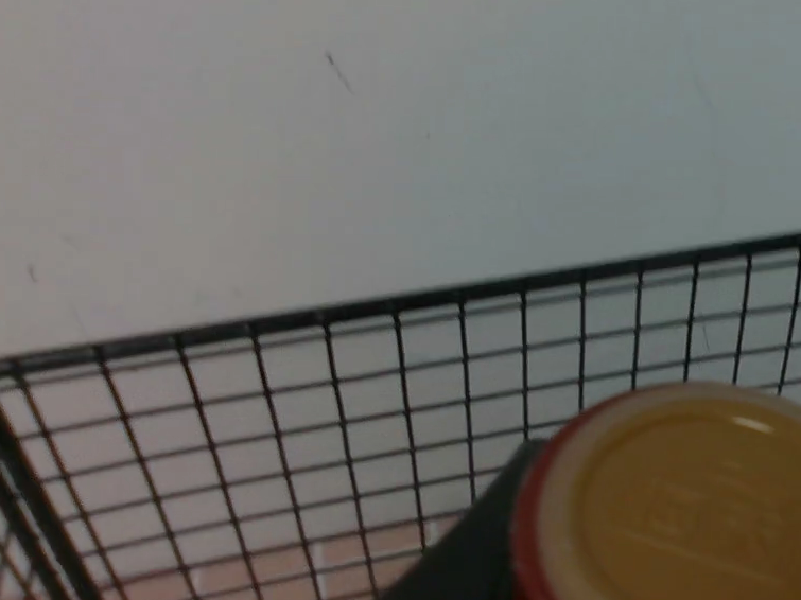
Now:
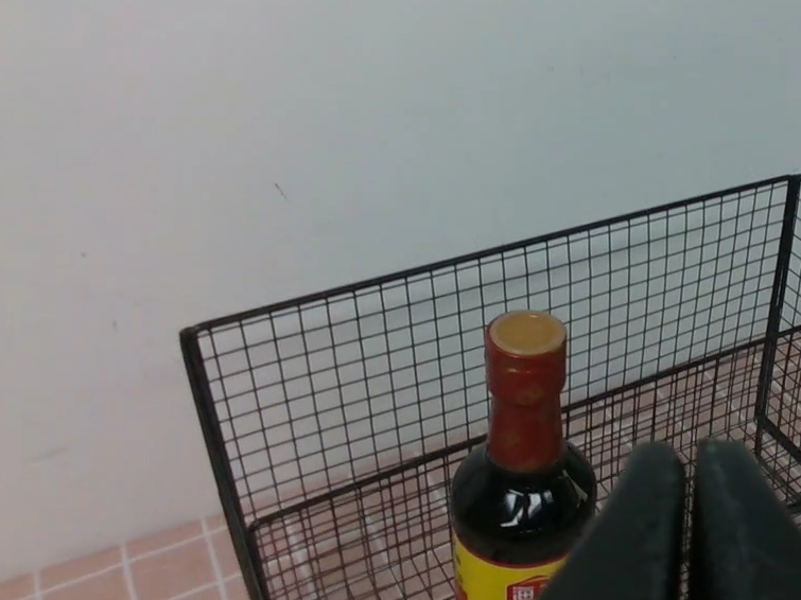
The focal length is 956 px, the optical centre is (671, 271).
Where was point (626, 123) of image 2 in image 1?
out of view
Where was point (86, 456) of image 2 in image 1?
hidden
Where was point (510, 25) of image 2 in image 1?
out of view
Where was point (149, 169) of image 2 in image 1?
out of view
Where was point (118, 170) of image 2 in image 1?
out of view
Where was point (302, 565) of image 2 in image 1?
out of view
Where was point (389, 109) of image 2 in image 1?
out of view
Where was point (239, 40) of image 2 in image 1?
out of view
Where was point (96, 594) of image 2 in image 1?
out of view
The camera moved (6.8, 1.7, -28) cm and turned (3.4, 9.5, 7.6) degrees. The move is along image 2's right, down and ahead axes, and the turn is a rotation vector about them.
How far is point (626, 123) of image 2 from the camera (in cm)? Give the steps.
Same point in image 1: out of view, so can't triangulate
Estimated depth ≈ 63.9 cm
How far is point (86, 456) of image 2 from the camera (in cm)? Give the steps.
Same point in image 1: hidden, so can't triangulate
Estimated depth ≈ 57.8 cm
